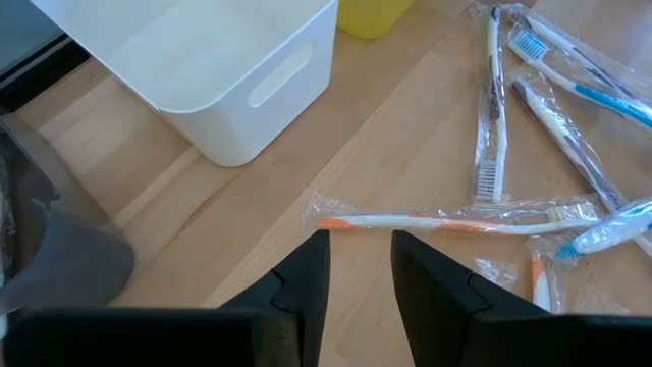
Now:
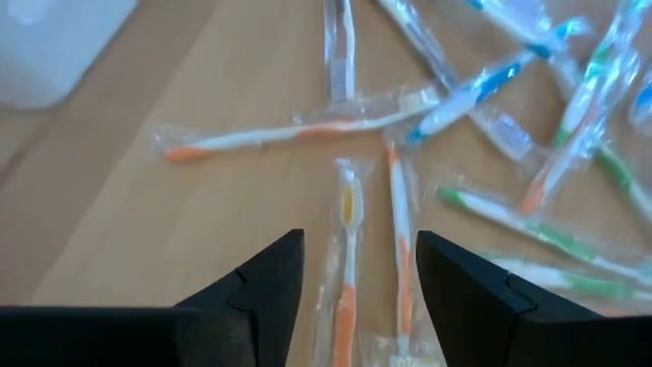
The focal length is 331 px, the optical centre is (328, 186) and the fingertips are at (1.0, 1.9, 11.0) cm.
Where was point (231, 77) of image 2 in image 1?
[384, 164]
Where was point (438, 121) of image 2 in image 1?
[596, 241]
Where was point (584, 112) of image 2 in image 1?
out of view
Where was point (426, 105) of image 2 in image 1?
[582, 221]
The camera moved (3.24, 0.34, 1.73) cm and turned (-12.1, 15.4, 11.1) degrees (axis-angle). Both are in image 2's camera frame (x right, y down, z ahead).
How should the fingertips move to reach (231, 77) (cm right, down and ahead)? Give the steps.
In image 1: (384, 164)
Lens distortion: small
Without the rotation = (384, 164) rotated by (12.1, -15.4, -11.1) degrees = (283, 90)
Disparity in x = 283 - 231 = 52 px
Pixels from centre = 283 - 328 = -45 px
Depth = (focal length × move right - pixels from centre × move ahead) / disparity = (331 × 3.24 - (-45) × 1.73) / 52 = (1072.44 - (-77.85)) / 52 = 1150.29 / 52 = 22.1 cm
Right of the camera = (x - centre x) × depth / focal length = (231 - 328) × 22.1 / 331 = -6.5 cm
Down from the camera = (y - centre y) × depth / focal length = (77 - 186) × 22.1 / 331 = -7.3 cm
From the fingertips = (right, down, depth) - fingertips = (-6.5, -7.3, 22.1) - (1.0, 1.9, 11.0) = (-7.5, -9.2, 11.1) cm
Between the fingers? no
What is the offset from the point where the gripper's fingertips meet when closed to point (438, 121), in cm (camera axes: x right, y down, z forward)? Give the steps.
In image 1: (596, 241)
Lens distortion: small, but the shift is too small to rely on once the turn is undone
Estimated depth ≈ 21.9 cm
Right of the camera = (x - centre x) × depth / focal length = (438 - 328) × 21.9 / 331 = 7.3 cm
Down from the camera = (y - centre y) × depth / focal length = (121 - 186) × 21.9 / 331 = -4.3 cm
From the fingertips = (right, down, depth) - fingertips = (7.3, -4.3, 21.9) - (1.0, 1.9, 11.0) = (6.3, -6.2, 10.9) cm
Between the fingers? no
